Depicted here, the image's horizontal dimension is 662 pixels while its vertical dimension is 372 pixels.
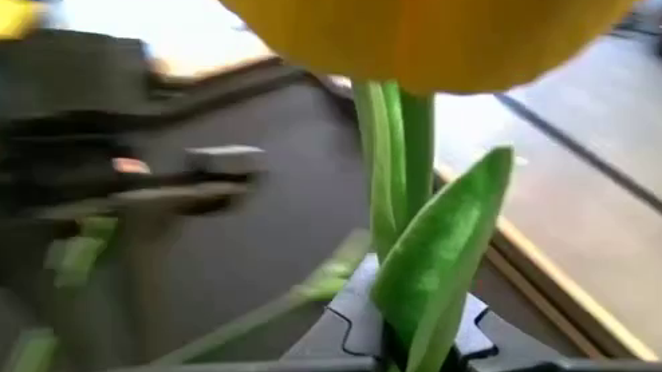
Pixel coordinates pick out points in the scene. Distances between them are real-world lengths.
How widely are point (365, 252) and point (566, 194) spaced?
60.30 inches

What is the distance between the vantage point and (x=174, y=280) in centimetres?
47.3

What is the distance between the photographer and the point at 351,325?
0.222ft

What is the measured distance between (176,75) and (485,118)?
1.700m

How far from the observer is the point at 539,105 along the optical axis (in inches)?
84.47

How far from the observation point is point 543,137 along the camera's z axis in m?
1.980

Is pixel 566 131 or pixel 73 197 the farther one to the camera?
pixel 566 131

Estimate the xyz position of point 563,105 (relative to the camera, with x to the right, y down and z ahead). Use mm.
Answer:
(1184, -413, 2135)

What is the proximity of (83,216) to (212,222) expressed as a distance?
1.049ft

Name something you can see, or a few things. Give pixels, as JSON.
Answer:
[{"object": "yellow tulip", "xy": [428, 12]}]

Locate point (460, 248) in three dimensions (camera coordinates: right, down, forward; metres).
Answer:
(0.022, 0.011, 0.073)

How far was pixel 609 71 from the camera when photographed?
2339mm

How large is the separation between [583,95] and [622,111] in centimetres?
20.3

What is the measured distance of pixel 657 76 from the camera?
2.282 meters

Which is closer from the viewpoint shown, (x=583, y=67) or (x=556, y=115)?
(x=556, y=115)

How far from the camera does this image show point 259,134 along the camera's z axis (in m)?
0.638

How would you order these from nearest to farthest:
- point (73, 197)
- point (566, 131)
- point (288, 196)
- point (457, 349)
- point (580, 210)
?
point (457, 349)
point (73, 197)
point (288, 196)
point (580, 210)
point (566, 131)

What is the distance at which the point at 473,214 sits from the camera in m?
0.074
